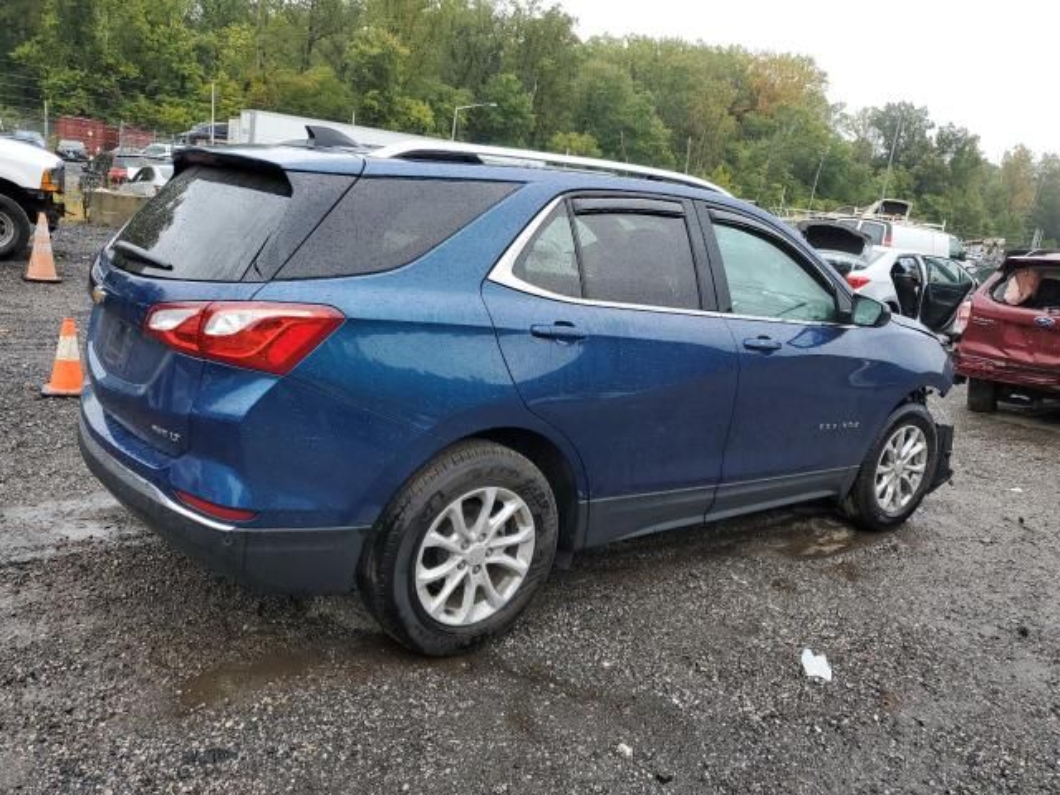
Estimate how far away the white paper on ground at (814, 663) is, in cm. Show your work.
Edges: (809, 648), (809, 678)
Actual span ≈ 11.3 cm
Span in pixels = 678 - 648 = 30 px
Focal length ≈ 910 px
Depth = focal length × actual span / span in pixels = 910 × 11.3 / 30 = 342.8 cm
